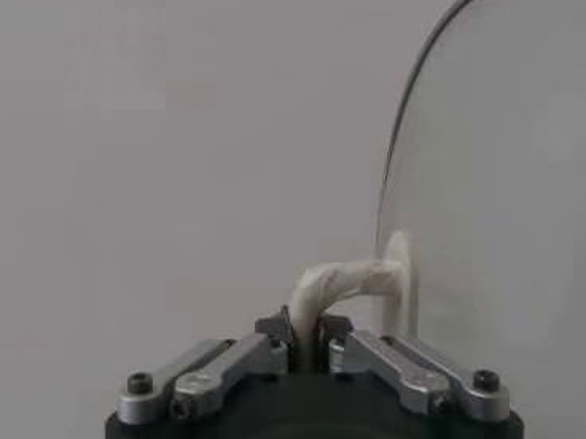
Q1. Please estimate how far the surface at (137, 271) lies from the surface at (96, 253).
A1. 5.2cm

Q2. Is the surface at (96, 253) at less than 100cm from the camera? (yes/no)
A2. Yes

Q3. From the viewpoint of this shot, is the surface at (23, 73) under 110cm away? (yes/no)
A3. Yes

